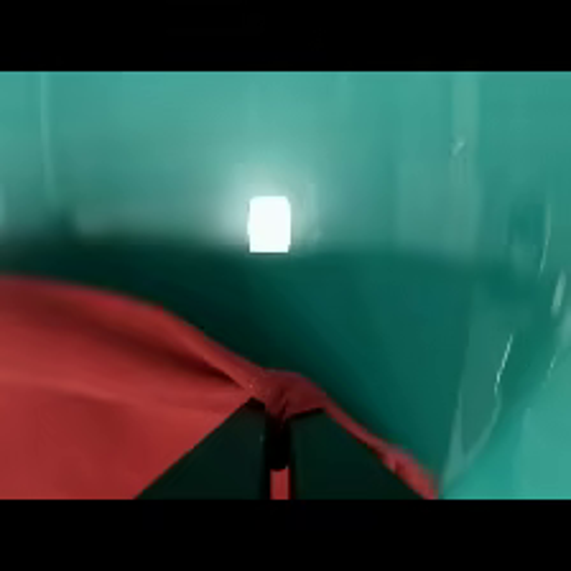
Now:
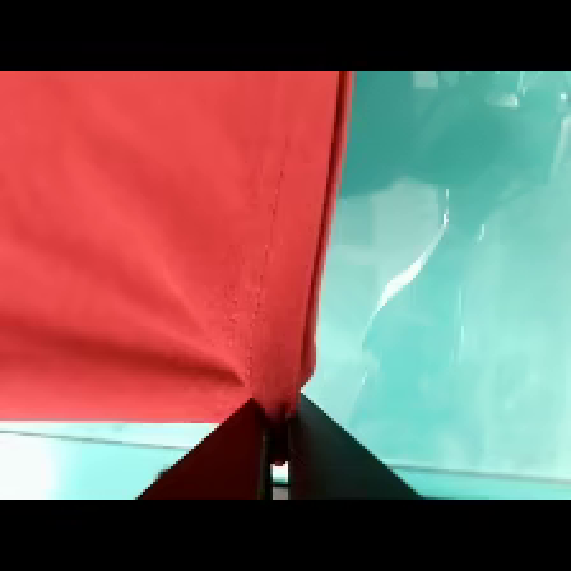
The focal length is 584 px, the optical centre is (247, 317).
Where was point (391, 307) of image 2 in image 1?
out of view
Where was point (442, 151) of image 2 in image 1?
out of view
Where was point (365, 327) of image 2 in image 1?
out of view
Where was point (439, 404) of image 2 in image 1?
out of view
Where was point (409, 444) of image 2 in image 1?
out of view
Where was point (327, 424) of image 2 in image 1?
on the gripper
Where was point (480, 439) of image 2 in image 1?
out of view
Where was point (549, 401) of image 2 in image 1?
out of view
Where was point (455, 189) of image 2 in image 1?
out of view
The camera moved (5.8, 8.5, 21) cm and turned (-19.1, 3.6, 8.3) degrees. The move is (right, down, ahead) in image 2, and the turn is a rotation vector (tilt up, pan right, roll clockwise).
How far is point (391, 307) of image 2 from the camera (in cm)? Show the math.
Match in image 1: out of view, so can't triangulate
Depth by eye: about 26.9 cm
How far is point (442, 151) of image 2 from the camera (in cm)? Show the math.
Match in image 1: out of view, so can't triangulate
Depth by eye: about 22.9 cm
